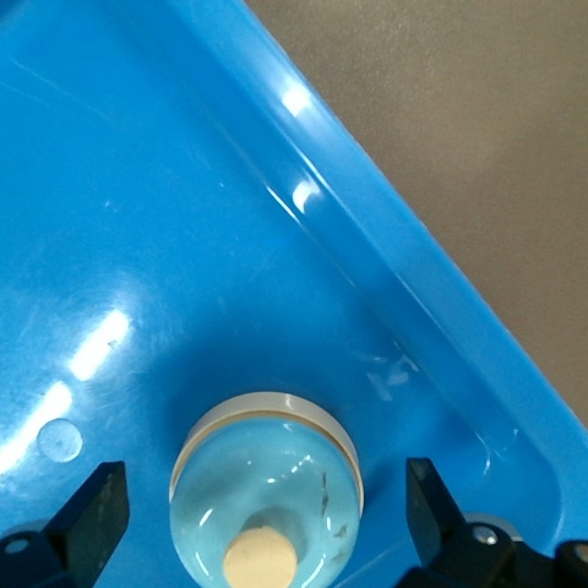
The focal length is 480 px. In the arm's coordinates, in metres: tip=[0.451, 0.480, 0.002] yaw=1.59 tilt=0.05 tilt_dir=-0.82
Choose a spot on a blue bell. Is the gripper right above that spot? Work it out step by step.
Blue bell: pixel (266, 488)
Spot straight below the gripper: (266, 468)
Gap right in the picture ≈ 0.002 m
Gap up in the picture ≈ 0.008 m (measured in the arm's xy plane; from this camera angle, the point appears below the landing spot)
Picture right, in the arm's axes = (cos(yaw), sin(yaw)) = (cos(1.59), sin(1.59)) = (-0.019, 1.000)
Picture up, in the arm's axes = (-sin(yaw), cos(yaw)) = (-1.000, -0.019)
Move = gap right * picture right + gap up * picture up = 0.002 * (-0.019, 1.000) + 0.008 * (-1.000, -0.019) = (-0.008, 0.002) m
New position = tip + move = (0.451, 0.480) + (-0.008, 0.002) = (0.443, 0.482) m
Distance to move = sqrt((-0.008)^2 + 0.002^2) = 0.008 m
Lined up (within 0.02 m)? 0.008 < 0.02, so yes
